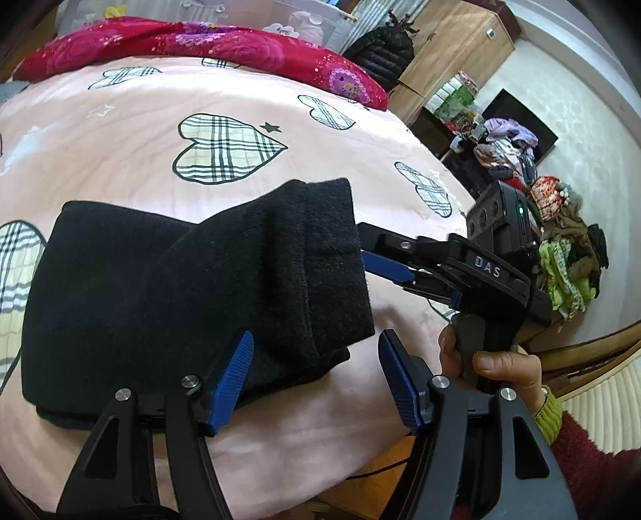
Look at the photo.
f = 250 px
estimated depth of the pink bedsheet @ (120,160): 22.3 cm
measured depth of the surface at (480,303): 14.2 cm
the surface at (199,95) depth value: 37.9 cm
measured depth of the surface at (521,246): 13.0 cm
closer to viewer the surface at (204,103) vs the surface at (307,108): the surface at (204,103)
the surface at (172,365)/the surface at (143,173) farther from lens: the surface at (143,173)
